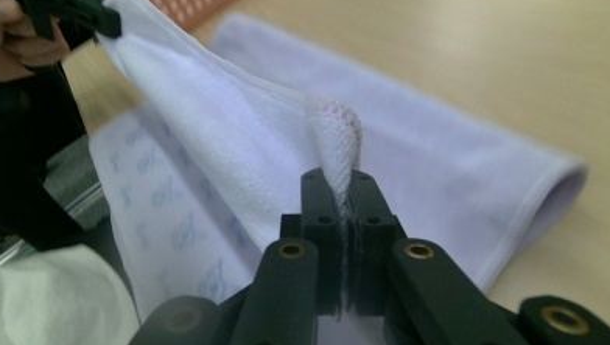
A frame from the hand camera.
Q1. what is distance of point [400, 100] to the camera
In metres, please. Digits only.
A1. 0.263

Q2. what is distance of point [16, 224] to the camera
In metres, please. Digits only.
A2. 0.469

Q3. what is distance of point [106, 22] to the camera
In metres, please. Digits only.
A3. 0.279

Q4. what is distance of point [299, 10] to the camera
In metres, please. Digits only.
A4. 0.398

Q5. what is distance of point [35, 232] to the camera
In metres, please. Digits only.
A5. 0.488

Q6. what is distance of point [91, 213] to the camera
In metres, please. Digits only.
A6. 1.367

